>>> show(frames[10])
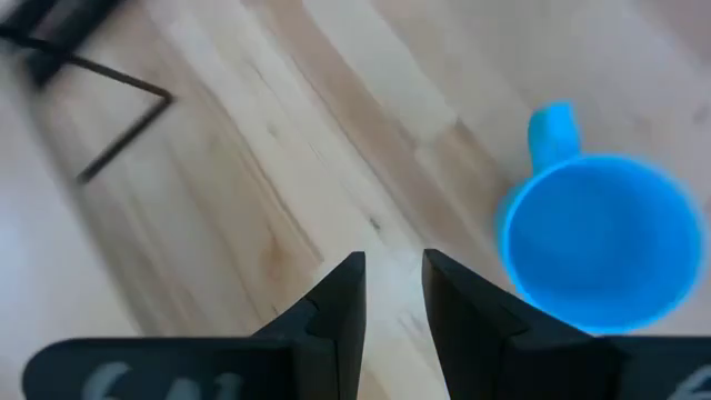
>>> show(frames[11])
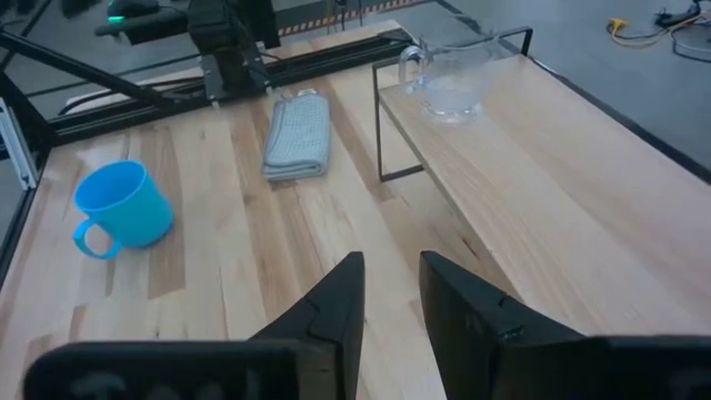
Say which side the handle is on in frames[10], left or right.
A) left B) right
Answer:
B) right
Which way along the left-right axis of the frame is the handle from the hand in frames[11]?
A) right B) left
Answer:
B) left
